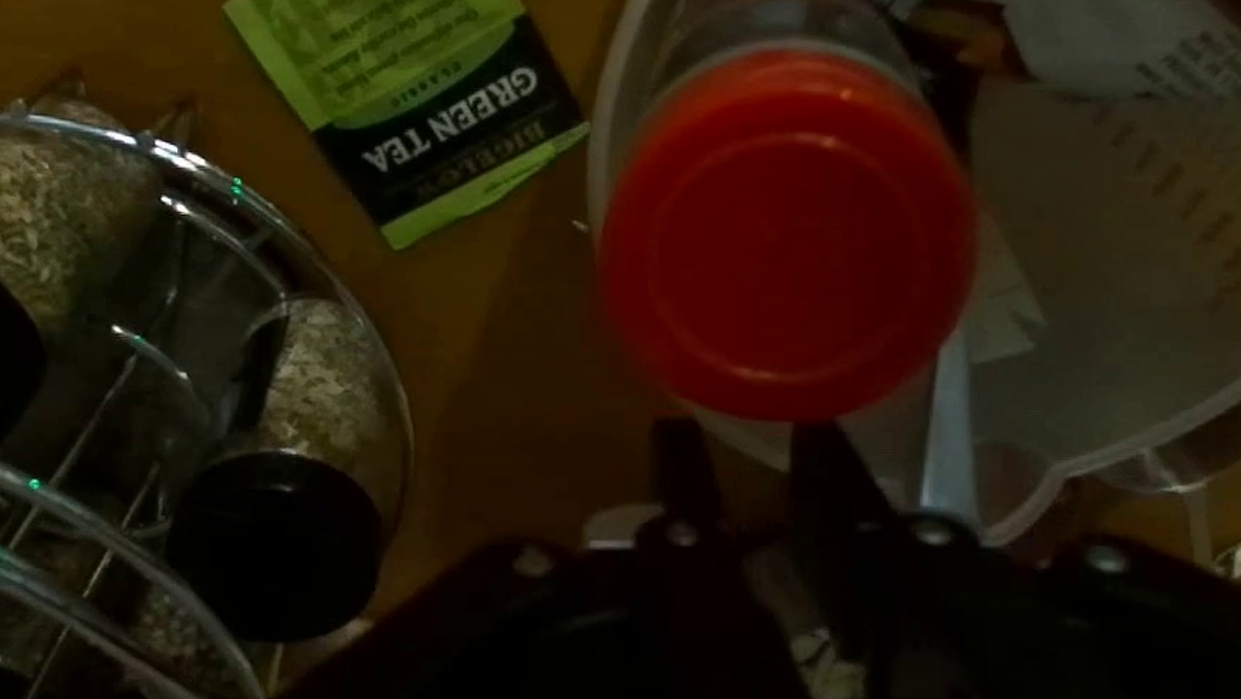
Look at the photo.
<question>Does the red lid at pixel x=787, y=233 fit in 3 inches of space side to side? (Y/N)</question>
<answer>Y.</answer>
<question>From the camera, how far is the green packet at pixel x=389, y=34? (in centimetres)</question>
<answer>26.6 centimetres.</answer>
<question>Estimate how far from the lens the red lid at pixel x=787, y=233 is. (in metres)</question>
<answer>0.142 metres.</answer>
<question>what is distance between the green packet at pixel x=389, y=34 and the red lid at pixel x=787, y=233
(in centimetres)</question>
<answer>15.9 centimetres.</answer>
